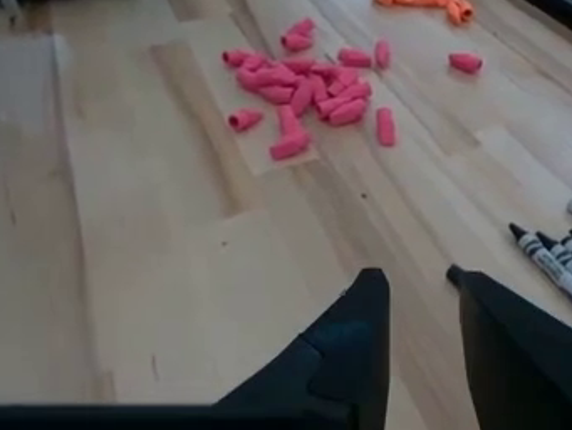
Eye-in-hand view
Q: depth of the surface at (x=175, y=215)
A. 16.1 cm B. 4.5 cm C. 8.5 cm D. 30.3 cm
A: D.
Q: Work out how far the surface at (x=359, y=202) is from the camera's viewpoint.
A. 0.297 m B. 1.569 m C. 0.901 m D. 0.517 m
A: A.
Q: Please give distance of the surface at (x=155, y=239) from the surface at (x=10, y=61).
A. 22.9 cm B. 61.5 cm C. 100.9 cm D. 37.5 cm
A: A.
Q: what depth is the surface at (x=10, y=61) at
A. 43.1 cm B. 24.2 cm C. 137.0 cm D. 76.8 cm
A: A.
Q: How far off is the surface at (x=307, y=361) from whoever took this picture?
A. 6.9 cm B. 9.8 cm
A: A.
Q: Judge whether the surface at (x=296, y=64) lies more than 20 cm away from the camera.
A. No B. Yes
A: B.
